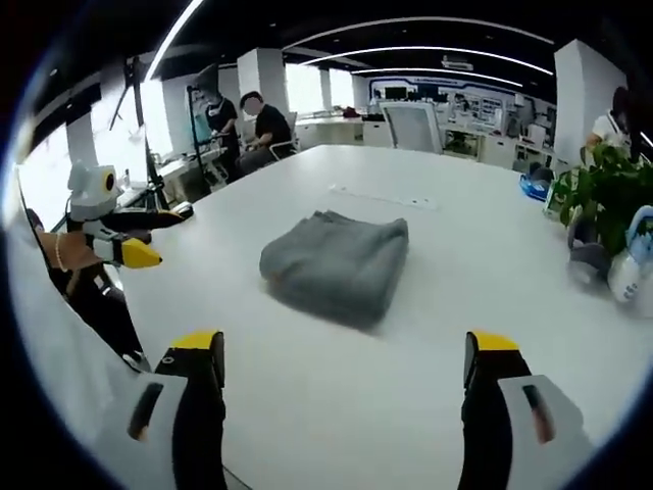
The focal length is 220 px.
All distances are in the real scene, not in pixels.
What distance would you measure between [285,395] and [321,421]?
0.153 ft

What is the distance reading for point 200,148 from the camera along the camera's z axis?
1841 mm

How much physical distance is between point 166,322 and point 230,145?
2.502 m

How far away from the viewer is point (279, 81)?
152.28 inches

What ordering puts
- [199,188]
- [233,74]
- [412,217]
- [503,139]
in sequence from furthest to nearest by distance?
[233,74], [199,188], [503,139], [412,217]

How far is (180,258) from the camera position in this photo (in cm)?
38.1

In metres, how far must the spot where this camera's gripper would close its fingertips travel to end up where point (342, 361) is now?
0.108

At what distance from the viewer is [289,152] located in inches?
88.76

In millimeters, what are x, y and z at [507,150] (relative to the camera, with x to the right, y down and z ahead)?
(1980, -1024, 1778)

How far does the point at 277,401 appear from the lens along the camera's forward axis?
0.544 feet

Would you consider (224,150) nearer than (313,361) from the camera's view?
No

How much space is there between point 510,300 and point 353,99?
24.989 feet

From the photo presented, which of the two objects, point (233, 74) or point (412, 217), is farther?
point (233, 74)

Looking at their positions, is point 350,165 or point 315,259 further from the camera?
point 350,165

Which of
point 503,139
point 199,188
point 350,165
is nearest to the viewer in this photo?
point 350,165

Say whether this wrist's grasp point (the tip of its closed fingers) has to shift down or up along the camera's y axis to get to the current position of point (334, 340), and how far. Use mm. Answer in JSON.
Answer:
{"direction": "down", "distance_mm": 61}

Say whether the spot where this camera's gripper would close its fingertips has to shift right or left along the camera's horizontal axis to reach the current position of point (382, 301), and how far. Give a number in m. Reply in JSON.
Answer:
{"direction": "right", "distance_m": 0.046}

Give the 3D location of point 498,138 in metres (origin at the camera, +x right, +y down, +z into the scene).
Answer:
(1.874, -1.168, 1.796)

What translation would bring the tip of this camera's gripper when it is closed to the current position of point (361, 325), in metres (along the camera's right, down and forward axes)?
(0.017, 0.047, 0.113)

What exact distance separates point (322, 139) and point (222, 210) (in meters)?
3.011

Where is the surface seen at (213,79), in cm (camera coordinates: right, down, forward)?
(-104.7, -134.7, 122.2)

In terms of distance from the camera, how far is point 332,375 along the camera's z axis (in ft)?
0.627

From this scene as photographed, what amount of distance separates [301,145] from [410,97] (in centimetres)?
416.2

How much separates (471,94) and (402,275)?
6.970 m

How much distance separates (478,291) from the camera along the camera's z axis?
25.6cm

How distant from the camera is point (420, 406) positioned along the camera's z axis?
0.149 meters

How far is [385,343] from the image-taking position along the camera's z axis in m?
0.217
